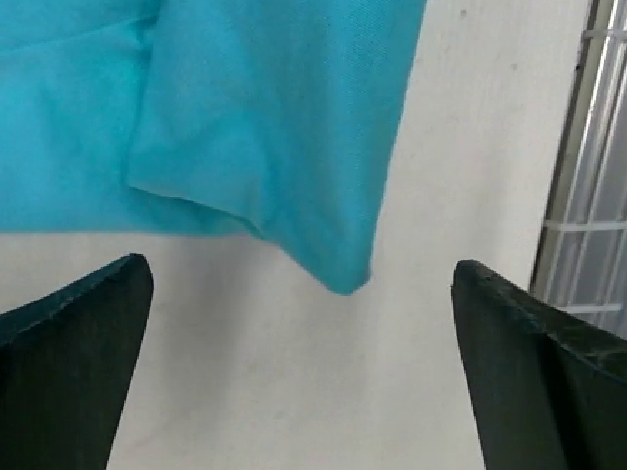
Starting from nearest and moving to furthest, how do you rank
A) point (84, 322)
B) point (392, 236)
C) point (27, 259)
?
point (84, 322) → point (27, 259) → point (392, 236)

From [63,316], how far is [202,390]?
14.9 cm

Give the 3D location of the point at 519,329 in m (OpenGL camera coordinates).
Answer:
(0.037, -0.017, -0.100)

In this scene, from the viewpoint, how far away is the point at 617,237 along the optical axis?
0.32 m

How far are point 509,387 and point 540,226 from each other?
7.90 inches

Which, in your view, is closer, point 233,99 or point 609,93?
point 233,99

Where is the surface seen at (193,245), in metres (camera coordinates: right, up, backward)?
(-0.047, -0.004, -0.222)

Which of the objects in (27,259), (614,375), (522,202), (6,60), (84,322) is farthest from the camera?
(522,202)

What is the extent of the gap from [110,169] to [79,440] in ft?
0.36

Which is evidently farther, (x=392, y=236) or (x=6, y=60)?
(x=392, y=236)

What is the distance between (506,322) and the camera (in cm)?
10.6

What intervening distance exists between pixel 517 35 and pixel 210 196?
16.0 cm

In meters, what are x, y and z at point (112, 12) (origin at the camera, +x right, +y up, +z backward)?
(-0.066, 0.073, -0.179)

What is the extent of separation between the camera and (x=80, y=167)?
19.5cm

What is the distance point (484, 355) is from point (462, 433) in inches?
8.41

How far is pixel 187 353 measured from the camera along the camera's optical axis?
0.24 meters

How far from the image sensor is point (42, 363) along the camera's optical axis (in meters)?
0.10

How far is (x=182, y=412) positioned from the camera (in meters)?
0.24

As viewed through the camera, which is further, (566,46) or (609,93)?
(609,93)

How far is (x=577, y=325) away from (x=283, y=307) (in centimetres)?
16.0

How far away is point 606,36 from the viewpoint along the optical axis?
26.9 cm

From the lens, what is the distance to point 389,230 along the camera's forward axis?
0.25 meters

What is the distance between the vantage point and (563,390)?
83 mm
